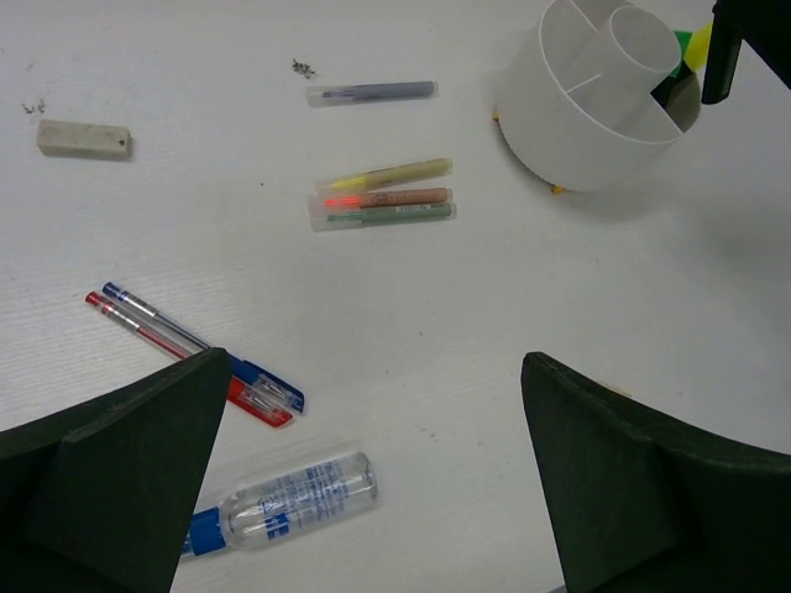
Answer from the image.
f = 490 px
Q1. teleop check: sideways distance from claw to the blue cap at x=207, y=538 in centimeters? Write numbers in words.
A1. nine centimetres to the left

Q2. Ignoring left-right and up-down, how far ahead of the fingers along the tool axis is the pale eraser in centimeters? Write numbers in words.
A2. twenty-one centimetres

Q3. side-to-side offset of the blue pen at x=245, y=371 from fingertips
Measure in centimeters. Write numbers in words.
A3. nine centimetres to the left

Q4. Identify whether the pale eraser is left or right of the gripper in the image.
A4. left

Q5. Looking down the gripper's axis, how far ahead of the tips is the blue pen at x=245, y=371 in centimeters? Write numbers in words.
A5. eight centimetres

